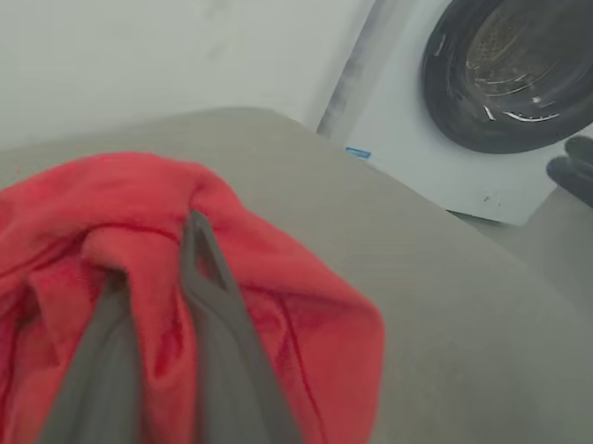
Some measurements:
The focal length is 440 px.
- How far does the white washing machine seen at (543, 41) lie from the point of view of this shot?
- 961 millimetres
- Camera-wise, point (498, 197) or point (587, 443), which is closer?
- Point (587, 443)
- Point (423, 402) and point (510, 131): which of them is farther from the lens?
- Point (510, 131)
